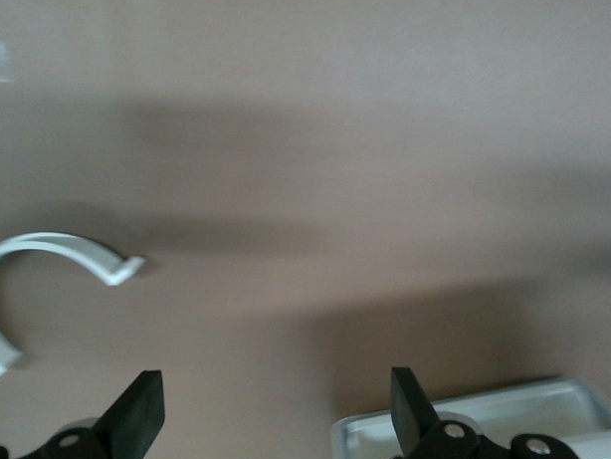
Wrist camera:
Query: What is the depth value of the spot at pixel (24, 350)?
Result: 0.391 m.
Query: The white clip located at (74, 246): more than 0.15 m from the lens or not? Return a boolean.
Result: True
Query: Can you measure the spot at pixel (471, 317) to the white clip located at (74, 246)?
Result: 0.393 m.
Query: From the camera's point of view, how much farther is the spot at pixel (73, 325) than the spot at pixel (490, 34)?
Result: 0.071 m.
